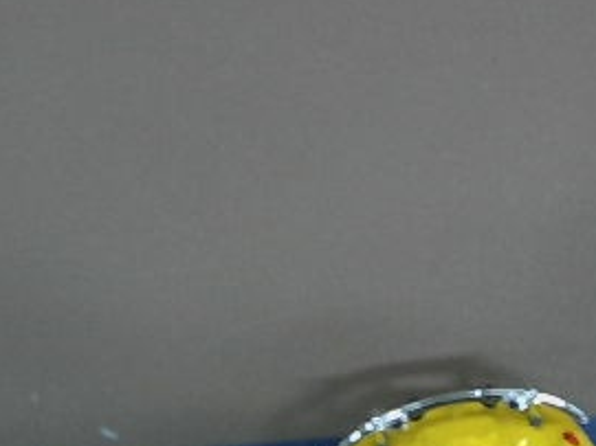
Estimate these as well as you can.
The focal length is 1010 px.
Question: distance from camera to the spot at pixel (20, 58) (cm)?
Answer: 19.4

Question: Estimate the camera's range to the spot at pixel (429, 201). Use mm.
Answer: 184

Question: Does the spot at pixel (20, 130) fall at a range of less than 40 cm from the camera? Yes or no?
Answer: yes

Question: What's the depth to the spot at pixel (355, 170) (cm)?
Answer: 18.5

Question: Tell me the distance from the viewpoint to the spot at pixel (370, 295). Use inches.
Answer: 7.2

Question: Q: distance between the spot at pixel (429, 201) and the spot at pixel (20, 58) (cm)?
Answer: 8.0

